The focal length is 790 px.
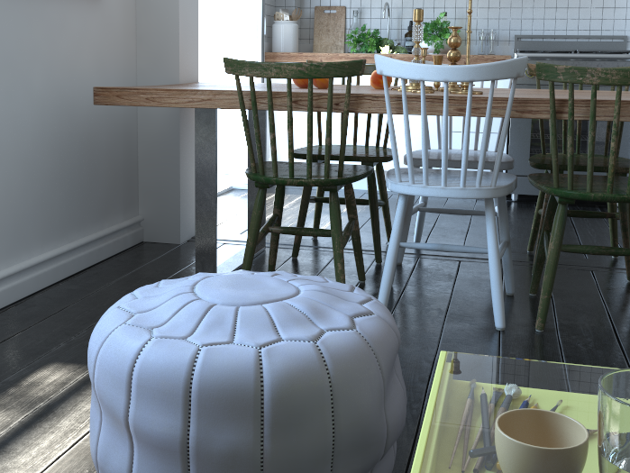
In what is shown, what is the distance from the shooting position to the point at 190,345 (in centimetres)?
132

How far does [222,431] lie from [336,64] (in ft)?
4.68

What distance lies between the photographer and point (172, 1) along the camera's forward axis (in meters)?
3.33

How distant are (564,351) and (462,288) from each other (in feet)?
2.16

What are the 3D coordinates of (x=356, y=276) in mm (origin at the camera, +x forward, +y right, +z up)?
(3086, 160, -151)

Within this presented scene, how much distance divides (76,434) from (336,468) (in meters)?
0.71

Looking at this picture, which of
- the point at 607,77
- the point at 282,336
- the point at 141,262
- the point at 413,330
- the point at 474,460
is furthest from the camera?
the point at 474,460

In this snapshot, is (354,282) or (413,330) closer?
(413,330)

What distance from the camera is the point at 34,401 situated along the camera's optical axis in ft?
6.33

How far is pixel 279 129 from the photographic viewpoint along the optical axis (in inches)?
202

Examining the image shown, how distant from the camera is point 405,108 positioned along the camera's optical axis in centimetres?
239

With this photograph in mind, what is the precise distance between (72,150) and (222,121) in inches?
422

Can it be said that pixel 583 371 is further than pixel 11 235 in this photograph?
Yes

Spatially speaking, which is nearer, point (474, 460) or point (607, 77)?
point (607, 77)

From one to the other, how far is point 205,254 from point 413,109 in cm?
95

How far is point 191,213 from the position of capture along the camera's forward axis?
3651 mm

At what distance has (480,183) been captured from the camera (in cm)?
242

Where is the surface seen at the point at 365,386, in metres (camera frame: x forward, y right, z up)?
(1.34, 0.08, -0.25)

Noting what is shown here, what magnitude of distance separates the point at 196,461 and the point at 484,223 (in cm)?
307

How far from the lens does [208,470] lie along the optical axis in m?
1.29

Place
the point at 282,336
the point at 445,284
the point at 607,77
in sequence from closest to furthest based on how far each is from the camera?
the point at 282,336 < the point at 607,77 < the point at 445,284

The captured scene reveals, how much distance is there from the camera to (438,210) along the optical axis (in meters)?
3.37

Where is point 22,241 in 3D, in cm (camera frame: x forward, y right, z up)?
(273, -100, -2)
